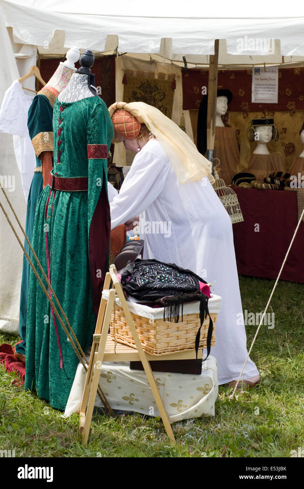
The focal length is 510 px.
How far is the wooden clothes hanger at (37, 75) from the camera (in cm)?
351.2
